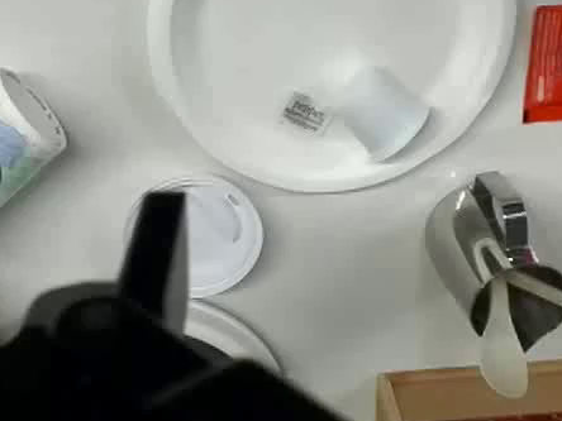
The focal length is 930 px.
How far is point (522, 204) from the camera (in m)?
0.597
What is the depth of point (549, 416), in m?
0.676
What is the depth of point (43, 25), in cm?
56.0
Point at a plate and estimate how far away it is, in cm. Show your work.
Location: (272, 19)
Endpoints: (148, 15), (515, 15)
Size in the image = 515 - 148 = 367 px
Real size ≈ 22.2 cm
Distance = focal length × real size / size in the image = 930 × 22.2 / 367 = 56.3 cm
